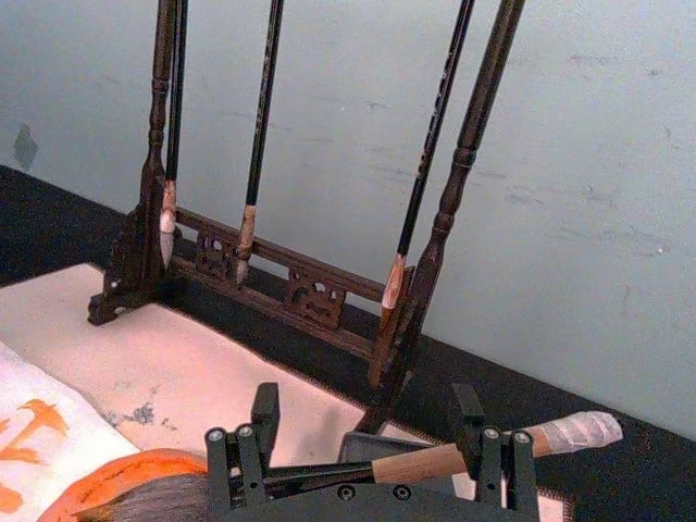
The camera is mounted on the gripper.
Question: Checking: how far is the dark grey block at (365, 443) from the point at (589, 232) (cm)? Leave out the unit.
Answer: 28.0

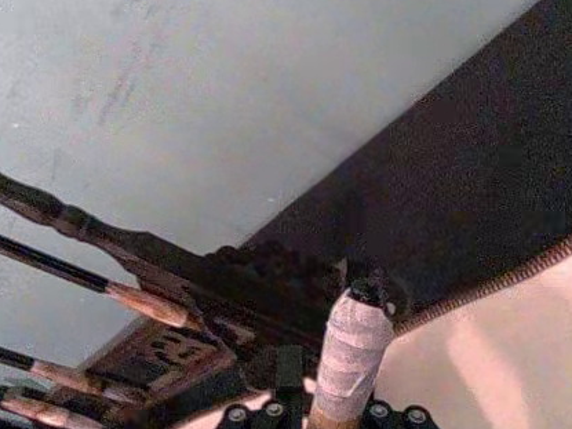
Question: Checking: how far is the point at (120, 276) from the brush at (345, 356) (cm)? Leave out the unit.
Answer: 47.0

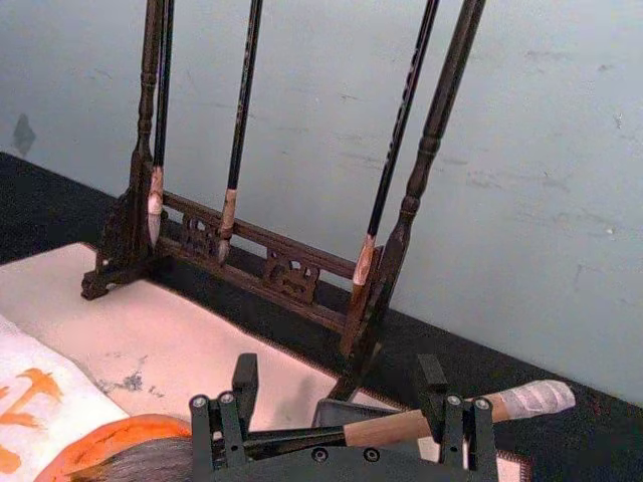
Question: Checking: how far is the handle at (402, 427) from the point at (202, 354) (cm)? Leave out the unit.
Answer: 19.0

